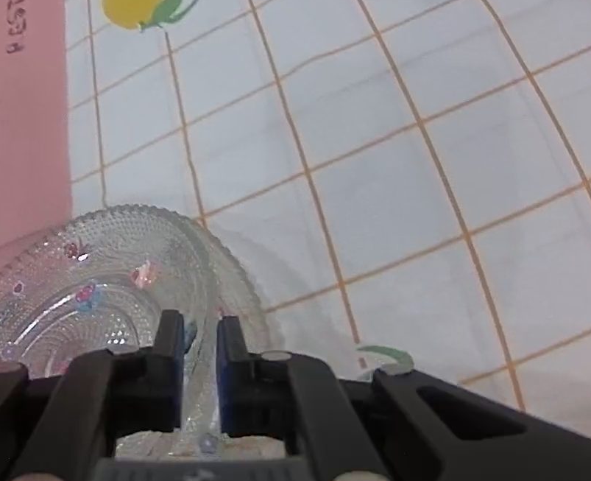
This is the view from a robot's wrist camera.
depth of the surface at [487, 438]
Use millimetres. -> About 75 millimetres.
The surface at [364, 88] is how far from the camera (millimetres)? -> About 217 millimetres.
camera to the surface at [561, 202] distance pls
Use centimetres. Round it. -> Around 18 centimetres.
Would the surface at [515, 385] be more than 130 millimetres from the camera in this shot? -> Yes
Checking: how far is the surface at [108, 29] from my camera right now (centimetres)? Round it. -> Around 29 centimetres.
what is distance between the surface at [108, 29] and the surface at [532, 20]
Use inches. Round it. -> ~9 inches
